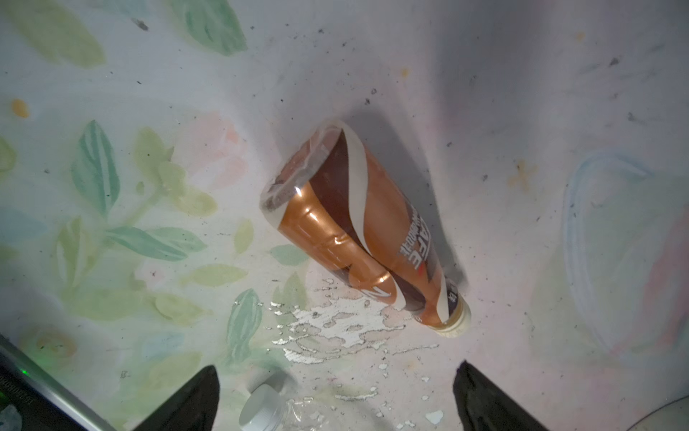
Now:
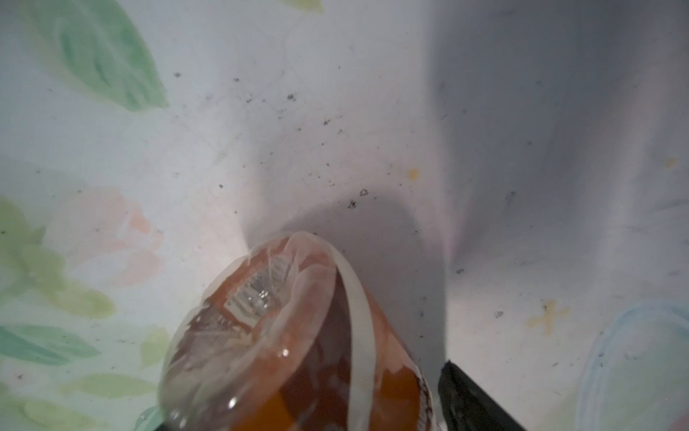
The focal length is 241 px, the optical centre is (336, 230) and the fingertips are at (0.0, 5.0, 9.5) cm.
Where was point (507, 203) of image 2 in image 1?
[472, 84]
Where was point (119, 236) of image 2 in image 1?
[219, 148]
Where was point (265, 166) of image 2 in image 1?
[308, 81]
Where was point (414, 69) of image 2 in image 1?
out of view
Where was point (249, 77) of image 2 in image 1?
[295, 21]
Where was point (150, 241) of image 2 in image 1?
[238, 148]
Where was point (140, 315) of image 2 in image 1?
[233, 210]
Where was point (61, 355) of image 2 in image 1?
[181, 250]
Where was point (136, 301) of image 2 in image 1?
[230, 198]
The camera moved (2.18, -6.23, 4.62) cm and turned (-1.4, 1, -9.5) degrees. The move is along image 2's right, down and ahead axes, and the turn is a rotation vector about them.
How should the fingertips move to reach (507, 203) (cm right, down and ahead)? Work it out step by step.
In image 1: (472, 84)
Lens distortion: small, but non-square pixels can throw off triangulation
Depth by eye ≈ 10.3 cm
Right of the camera = (x − centre x) × depth ÷ focal length = (507 − 336) × 10.3 ÷ 241 = 7.3 cm
Down from the camera = (y − centre y) × depth ÷ focal length = (203 − 230) × 10.3 ÷ 241 = -1.2 cm
Offset = (right, down, depth) − fingertips = (7.3, -1.2, 10.3) − (0.0, 5.0, 9.5) = (7.3, -6.2, 0.8) cm
Between the fingers? no
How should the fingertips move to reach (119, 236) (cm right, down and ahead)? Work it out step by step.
In image 1: (219, 148)
Lens distortion: small
Corrected for the turn = (219, 148) rotated by (1.4, -1, 9.5) degrees = (229, 122)
Parallax in y = 122 − 236 = -114 px
Pixels from centre = 122 − 230 = -108 px
Depth = (focal length × move down − pixels from centre × move ahead) ÷ parallax = (241 × (-6.23) − (-108) × 4.62) ÷ (-114) = (-1501.43 − (-498.96)) ÷ (-114) = -1002.47 ÷ (-114) = 8.8 cm
Right of the camera = (x − centre x) × depth ÷ focal length = (119 − 336) × 8.8 ÷ 241 = -7.9 cm
Down from the camera = (y − centre y) × depth ÷ focal length = (236 − 230) × 8.8 ÷ 241 = 0.2 cm
Offset = (right, down, depth) − fingertips = (-7.9, 0.2, 8.8) − (0.0, 5.0, 9.5) = (-7.9, -4.8, -0.7) cm
Between the fingers? no
